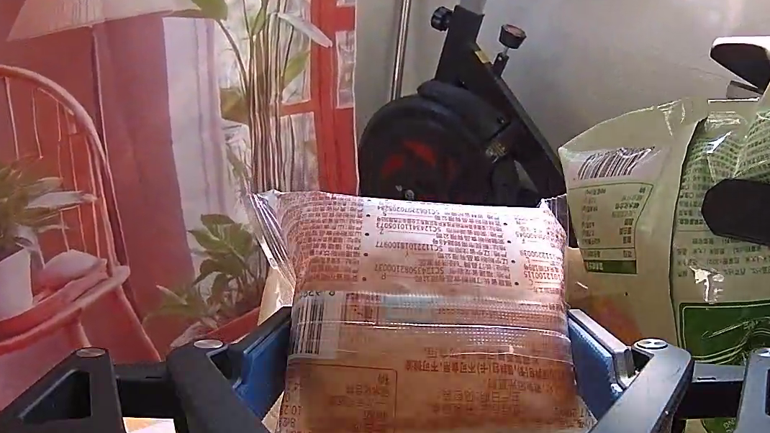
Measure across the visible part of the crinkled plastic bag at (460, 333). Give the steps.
True size ≈ 6.3 cm
Edge pixels: (292, 332), (566, 334)
Size in the image = √((566 - 292)² + (334 - 332)²) = 274 px
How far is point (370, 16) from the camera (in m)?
1.39
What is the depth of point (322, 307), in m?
0.12
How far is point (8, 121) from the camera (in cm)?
49.1
